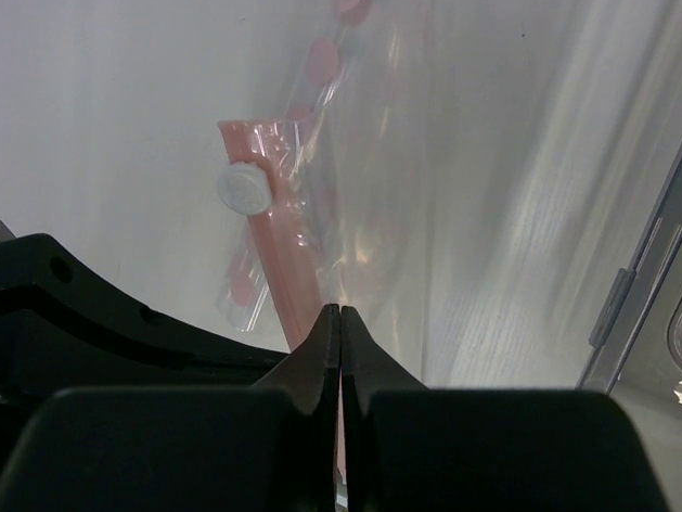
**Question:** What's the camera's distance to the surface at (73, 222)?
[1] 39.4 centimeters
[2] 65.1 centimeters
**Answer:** 1

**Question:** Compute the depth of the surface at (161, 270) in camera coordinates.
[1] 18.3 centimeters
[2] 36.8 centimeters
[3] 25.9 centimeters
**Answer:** 2

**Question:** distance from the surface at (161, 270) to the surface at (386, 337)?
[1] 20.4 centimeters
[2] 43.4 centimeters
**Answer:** 1

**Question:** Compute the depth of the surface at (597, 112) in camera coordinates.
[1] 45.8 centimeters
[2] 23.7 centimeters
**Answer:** 2

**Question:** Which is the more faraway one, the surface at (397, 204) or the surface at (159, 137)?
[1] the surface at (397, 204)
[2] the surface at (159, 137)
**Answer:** 2

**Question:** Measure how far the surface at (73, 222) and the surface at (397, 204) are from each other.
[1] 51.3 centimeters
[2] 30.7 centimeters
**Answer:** 2

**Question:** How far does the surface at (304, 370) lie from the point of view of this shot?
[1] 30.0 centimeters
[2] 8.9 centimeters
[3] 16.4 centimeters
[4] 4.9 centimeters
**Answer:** 2

